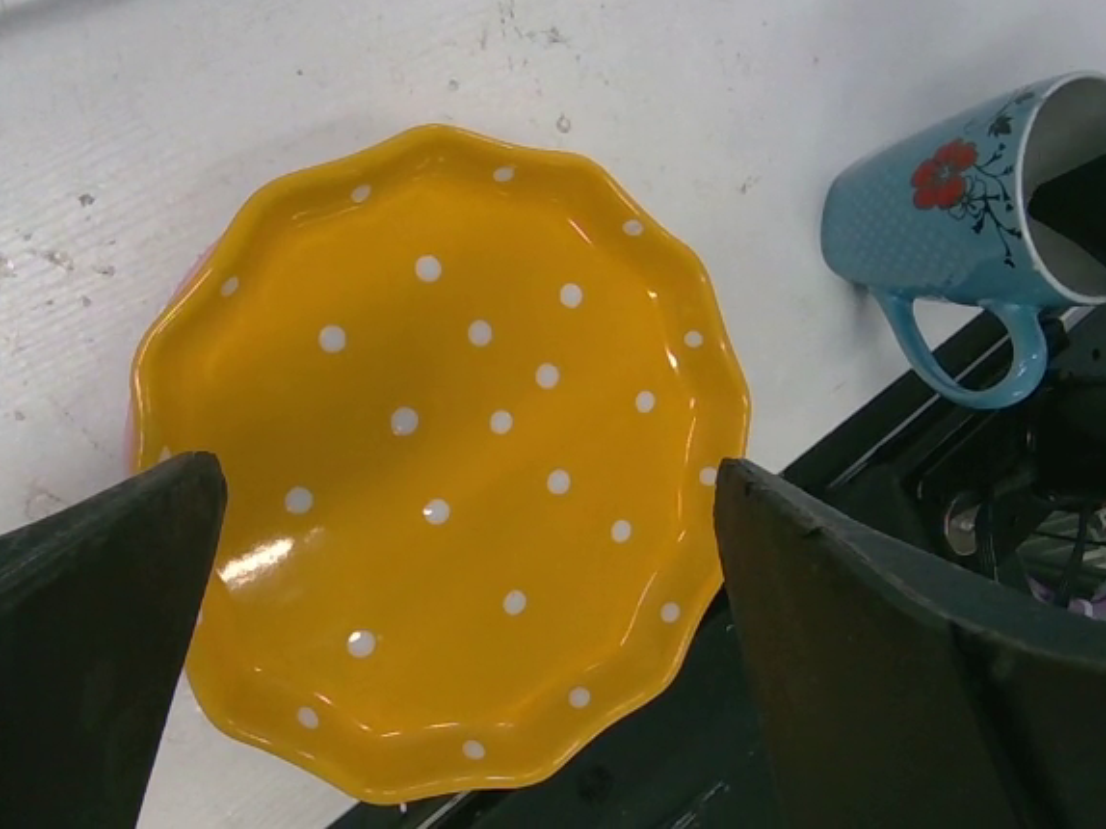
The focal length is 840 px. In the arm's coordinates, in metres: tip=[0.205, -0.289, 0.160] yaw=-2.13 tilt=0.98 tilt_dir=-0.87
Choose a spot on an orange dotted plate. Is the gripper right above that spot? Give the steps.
Orange dotted plate: pixel (434, 351)
Where the gripper would land: (333, 443)
Error right in the picture ≈ 0.030 m
Error up in the picture ≈ 0.027 m
Picture right, in the arm's axes = (cos(yaw), sin(yaw)) = (cos(-2.13), sin(-2.13)) = (-0.531, -0.848)
Picture up, in the arm's axes = (-sin(yaw), cos(yaw)) = (0.848, -0.531)
Move = error right × picture right + error up × picture up = 0.030 × (-0.531, -0.848) + 0.027 × (0.848, -0.531) = (0.007, -0.040) m
New position = tip + move = (0.205, -0.289) + (0.007, -0.040) = (0.212, -0.329) m
Length of the move = √(0.007² + (-0.040)²) = 0.041 m
Lined up (within 0.02 m)? 0.041 ≥ 0.02, so no
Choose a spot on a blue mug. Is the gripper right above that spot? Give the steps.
Blue mug: pixel (933, 236)
Where the gripper would land: (333, 443)
Error right in the picture ≈ 0.226 m
Error up in the picture ≈ 0.078 m
Picture right, in the arm's axes = (cos(yaw), sin(yaw)) = (cos(-2.13), sin(-2.13)) = (-0.531, -0.848)
Picture up, in the arm's axes = (-sin(yaw), cos(yaw)) = (0.848, -0.531)
Move = error right × picture right + error up × picture up = 0.226 × (-0.531, -0.848) + 0.078 × (0.848, -0.531) = (-0.054, -0.233) m
New position = tip + move = (0.205, -0.289) + (-0.054, -0.233) = (0.151, -0.522) m
Length of the move = √((-0.054)² + (-0.233)²) = 0.239 m
Lined up (within 0.02 m)? 0.239 ≥ 0.02, so no
